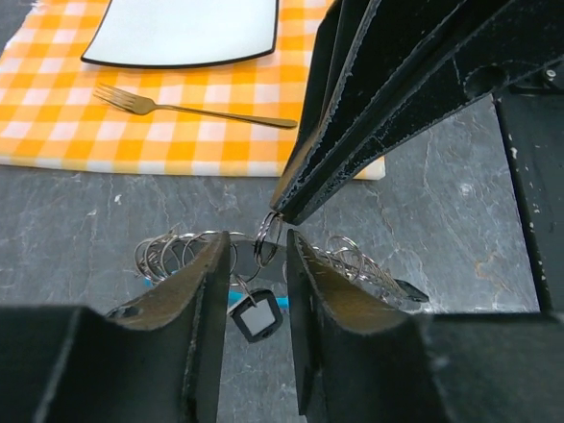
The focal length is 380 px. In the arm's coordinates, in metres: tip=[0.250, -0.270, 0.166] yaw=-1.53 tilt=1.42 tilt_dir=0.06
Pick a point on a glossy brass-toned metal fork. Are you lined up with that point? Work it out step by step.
Glossy brass-toned metal fork: pixel (171, 108)
Spot straight below the gripper: (257, 240)
Gap right in the image ≈ -0.111 m
Gap up in the image ≈ 0.215 m
Image right, in the arm's axes = (cos(yaw), sin(yaw)) = (cos(-1.53), sin(-1.53)) = (0.041, -0.999)
Image up, in the arm's axes = (-sin(yaw), cos(yaw)) = (0.999, 0.041)
Move = gap right × image right + gap up × image up = -0.111 × (0.041, -0.999) + 0.215 × (0.999, 0.041) = (0.210, 0.120) m
Target = tip + move = (0.250, -0.270) + (0.210, 0.120) = (0.460, -0.150) m
Distance to move = √(0.210² + 0.120²) = 0.242 m
Lined up (within 0.02 m)? 0.242 ≥ 0.02, so no
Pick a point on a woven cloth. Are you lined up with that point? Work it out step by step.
Woven cloth: pixel (36, 106)
Spot straight below the gripper: (257, 240)
Gap right in the image ≈ -0.264 m
Gap up in the image ≈ 0.231 m
Image right, in the arm's axes = (cos(yaw), sin(yaw)) = (cos(-1.53), sin(-1.53)) = (0.041, -0.999)
Image up, in the arm's axes = (-sin(yaw), cos(yaw)) = (0.999, 0.041)
Move = gap right × image right + gap up × image up = -0.264 × (0.041, -0.999) + 0.231 × (0.999, 0.041) = (0.220, 0.273) m
Target = tip + move = (0.250, -0.270) + (0.220, 0.273) = (0.470, 0.003) m
Distance to move = √(0.220² + 0.273²) = 0.351 m
Lined up (within 0.02 m)? 0.351 ≥ 0.02, so no
